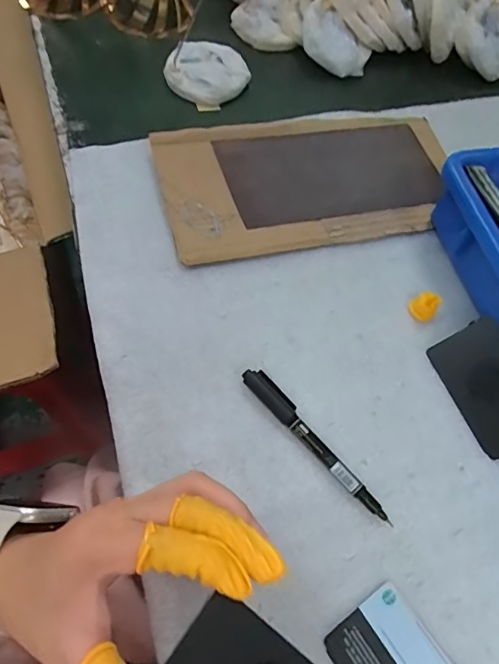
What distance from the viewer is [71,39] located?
1.570 feet

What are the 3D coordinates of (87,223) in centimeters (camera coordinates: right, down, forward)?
(-13.3, -8.9, 39.2)

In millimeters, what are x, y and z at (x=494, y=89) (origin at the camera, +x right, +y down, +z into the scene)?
(267, -264, 521)

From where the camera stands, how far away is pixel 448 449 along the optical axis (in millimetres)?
332

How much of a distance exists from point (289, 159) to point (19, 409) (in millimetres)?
887

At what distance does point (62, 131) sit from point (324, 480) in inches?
14.70

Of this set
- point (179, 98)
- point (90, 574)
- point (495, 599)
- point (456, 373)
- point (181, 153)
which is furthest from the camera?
point (179, 98)

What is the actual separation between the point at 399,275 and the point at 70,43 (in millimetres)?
393

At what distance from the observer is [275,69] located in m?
0.496

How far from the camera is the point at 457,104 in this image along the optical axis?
0.495 metres

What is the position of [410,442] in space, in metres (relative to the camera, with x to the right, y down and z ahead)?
(0.112, 0.077, 0.334)

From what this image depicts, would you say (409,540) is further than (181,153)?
No

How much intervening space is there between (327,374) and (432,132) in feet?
0.924

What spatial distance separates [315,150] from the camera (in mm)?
437

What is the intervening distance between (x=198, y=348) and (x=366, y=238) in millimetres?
173

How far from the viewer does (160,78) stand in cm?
46.1

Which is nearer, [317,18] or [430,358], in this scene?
[430,358]

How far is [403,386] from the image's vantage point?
0.352m

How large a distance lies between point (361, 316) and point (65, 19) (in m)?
0.439

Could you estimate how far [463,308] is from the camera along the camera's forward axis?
15.36 inches

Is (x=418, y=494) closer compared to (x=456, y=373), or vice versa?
(x=418, y=494)

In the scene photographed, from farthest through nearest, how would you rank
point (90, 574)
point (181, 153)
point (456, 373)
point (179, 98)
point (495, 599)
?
point (179, 98)
point (181, 153)
point (456, 373)
point (495, 599)
point (90, 574)

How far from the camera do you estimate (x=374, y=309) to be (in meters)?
0.380
